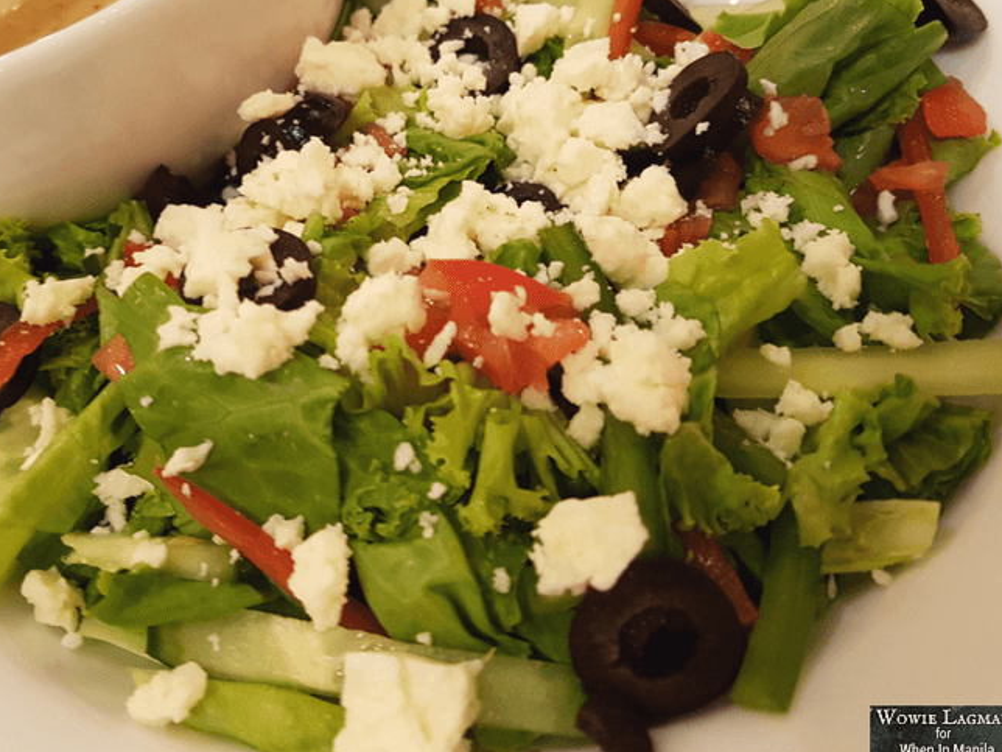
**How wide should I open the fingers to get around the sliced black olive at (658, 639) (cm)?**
About 1.9 cm.

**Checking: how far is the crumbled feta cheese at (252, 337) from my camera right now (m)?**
About 0.161 m.

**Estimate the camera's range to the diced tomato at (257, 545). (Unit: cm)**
About 16.5 cm.

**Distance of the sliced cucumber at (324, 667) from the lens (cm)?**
About 16.1 cm.

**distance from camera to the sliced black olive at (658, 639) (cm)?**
About 14.6 cm.

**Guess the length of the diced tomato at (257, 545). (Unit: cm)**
About 3.8 cm.

